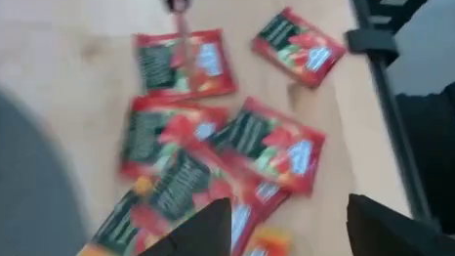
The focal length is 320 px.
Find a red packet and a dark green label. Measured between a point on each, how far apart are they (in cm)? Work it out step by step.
Red packet: at (290, 42), depth ≈ 29.9 cm
Dark green label: at (184, 181), depth ≈ 22.4 cm
Gap across the image ≈ 14.9 cm
Depth gap = 29.9 - 22.4 = 7.5 cm
Total distance = sqrt(gap across the image^2 + depth gap^2) = sqrt(14.9^2 + 7.5^2) = 16.7 cm
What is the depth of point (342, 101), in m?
0.29
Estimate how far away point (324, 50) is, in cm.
30.3
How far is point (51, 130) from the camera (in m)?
0.23
